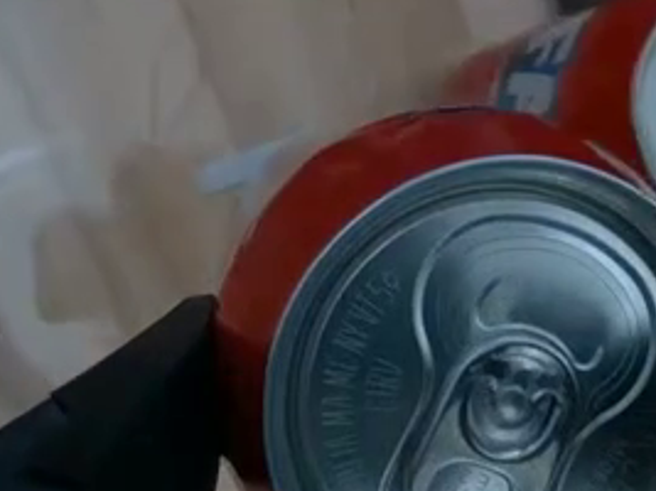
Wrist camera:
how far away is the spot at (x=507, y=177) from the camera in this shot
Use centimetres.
approx. 8.1 cm
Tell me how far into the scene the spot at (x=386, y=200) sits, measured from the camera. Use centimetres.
approx. 8.0 cm
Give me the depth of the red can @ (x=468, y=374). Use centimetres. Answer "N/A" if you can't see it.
approx. 8.3 cm
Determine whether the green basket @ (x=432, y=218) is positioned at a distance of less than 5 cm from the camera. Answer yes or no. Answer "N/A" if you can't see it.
N/A
